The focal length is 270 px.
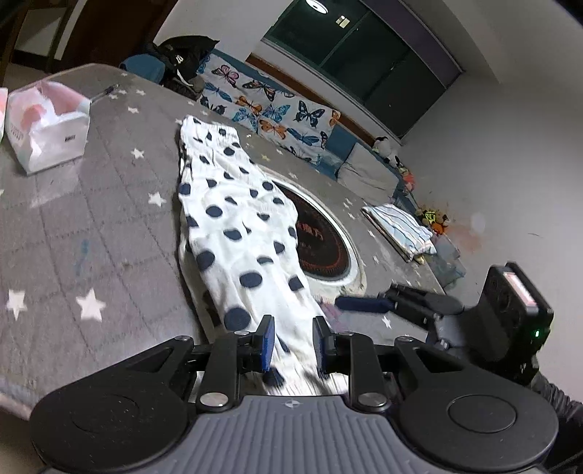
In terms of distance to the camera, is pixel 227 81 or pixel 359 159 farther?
pixel 359 159

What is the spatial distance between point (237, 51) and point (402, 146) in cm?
224.5

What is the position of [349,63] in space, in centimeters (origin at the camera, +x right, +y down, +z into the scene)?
(60.3, -206.7, 234.3)

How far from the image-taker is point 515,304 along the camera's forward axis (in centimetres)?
16.1

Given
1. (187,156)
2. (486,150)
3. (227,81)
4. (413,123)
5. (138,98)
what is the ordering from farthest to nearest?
(413,123), (486,150), (227,81), (138,98), (187,156)

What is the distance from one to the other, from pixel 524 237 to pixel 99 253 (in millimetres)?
2315

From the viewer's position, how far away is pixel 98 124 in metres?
0.289

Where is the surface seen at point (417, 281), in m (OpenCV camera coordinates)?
(0.325, 0.068, 0.662)

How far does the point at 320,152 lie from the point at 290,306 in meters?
2.016

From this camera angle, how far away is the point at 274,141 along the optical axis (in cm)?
180.2

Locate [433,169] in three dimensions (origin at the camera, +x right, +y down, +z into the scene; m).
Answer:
(1.465, -0.900, 2.471)

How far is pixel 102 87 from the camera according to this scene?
35.5 cm

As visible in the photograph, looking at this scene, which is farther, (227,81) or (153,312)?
(227,81)

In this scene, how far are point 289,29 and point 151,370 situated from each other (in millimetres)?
2999

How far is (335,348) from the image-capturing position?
0.100m

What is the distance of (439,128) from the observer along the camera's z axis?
8.307 ft

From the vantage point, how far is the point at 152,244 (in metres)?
0.238

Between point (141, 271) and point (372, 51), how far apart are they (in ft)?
10.416

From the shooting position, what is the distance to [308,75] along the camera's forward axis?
2.229 m

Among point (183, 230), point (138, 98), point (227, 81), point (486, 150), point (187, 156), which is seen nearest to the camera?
point (183, 230)

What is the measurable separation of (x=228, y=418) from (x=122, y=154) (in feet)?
1.171

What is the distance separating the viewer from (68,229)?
18.0 cm
